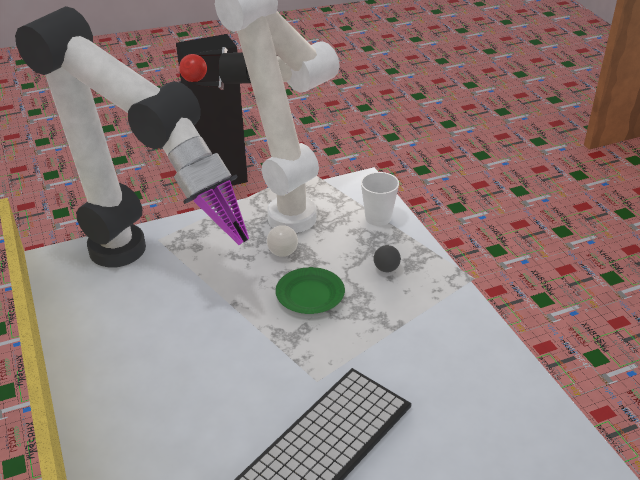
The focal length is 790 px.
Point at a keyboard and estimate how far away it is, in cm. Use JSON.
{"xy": [331, 433], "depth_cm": 132.0}
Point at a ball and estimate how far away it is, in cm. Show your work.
Pixel: (387, 258)
Opposite edges: (374, 258), (400, 258)
Size in pixels = 400 − 374 = 26 px
Physical size ≈ 5.3 cm
Depth = focal length × physical size ÷ size in pixels = 790 × 5.3 ÷ 26 = 161.0 cm
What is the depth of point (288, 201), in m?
1.735
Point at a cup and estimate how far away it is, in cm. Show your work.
Pixel: (379, 203)
Opposite edges: (380, 172), (380, 225)
Size in pixels = 225 − 172 = 53 px
Physical size ≈ 11.9 cm
Depth = focal length × physical size ÷ size in pixels = 790 × 11.9 ÷ 53 = 177.4 cm
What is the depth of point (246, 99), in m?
3.868
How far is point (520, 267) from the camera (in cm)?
286.6
